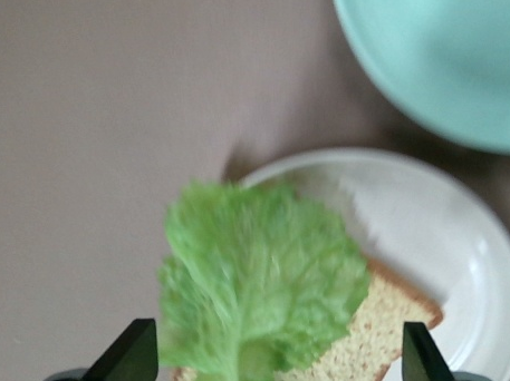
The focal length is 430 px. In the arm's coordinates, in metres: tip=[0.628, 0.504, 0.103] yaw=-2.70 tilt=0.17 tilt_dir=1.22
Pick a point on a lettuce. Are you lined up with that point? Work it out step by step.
Lettuce: pixel (253, 296)
Spot straight below the gripper: (306, 258)
Error right in the image ≈ -0.025 m
Error up in the image ≈ -0.016 m
Image right, in the arm's axes = (cos(yaw), sin(yaw)) = (cos(-2.70), sin(-2.70)) = (-0.904, -0.427)
Image up, in the arm's axes = (-sin(yaw), cos(yaw)) = (0.427, -0.904)
Move = error right · image right + error up · image up = -0.025 · (-0.904, -0.427) + (-0.016) · (0.427, -0.904) = (0.016, 0.025) m
Target = tip + move = (0.628, 0.504) + (0.016, 0.025) = (0.644, 0.529) m
Distance to move = √(0.016² + 0.025²) = 0.030 m
Lined up (within 0.02 m)? 0.030 ≥ 0.02, so no
